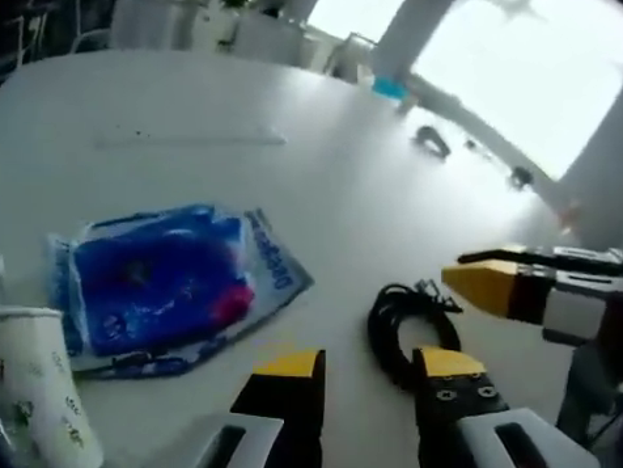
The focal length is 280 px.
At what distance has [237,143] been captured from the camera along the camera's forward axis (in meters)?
0.384

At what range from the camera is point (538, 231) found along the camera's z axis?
0.684m

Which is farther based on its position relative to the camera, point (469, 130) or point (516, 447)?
point (469, 130)

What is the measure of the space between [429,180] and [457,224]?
0.146 meters

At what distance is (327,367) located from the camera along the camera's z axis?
0.198 metres

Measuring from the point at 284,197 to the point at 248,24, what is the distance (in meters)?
1.297

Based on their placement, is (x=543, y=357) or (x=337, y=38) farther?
(x=337, y=38)

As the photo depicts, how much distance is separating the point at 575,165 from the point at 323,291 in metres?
2.159

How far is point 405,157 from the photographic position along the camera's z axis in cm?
60.9

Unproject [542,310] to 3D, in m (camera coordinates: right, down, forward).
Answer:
(0.107, 0.038, 0.094)

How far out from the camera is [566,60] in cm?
110.1

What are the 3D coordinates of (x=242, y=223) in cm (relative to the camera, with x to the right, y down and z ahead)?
(-5.2, -0.8, 20.4)

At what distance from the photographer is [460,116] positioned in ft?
6.407

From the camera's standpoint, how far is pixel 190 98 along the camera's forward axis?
1.451 feet

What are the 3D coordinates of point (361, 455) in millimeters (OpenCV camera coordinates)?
(27, 156, 148)

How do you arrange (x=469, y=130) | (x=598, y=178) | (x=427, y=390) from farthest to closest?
(x=469, y=130)
(x=598, y=178)
(x=427, y=390)

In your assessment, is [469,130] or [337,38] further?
[337,38]

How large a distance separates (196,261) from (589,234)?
2.283 meters

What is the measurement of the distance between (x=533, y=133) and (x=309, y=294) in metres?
2.218

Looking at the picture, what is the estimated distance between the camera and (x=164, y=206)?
254mm

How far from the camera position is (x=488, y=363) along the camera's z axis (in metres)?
0.239

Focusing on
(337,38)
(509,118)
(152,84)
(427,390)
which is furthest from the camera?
(337,38)

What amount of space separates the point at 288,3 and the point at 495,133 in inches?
166.08
